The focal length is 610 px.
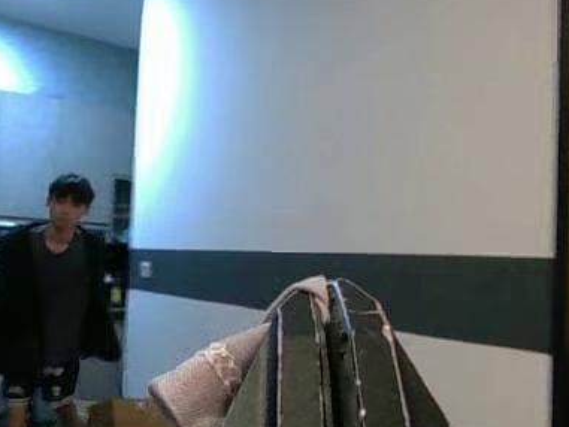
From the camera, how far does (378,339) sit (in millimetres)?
84

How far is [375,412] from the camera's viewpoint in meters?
0.08

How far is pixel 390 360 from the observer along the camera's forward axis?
0.08m

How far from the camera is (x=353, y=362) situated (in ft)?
0.27

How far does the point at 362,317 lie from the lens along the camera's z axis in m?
0.09

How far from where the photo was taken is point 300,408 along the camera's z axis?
7.5 cm

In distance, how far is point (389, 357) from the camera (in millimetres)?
83
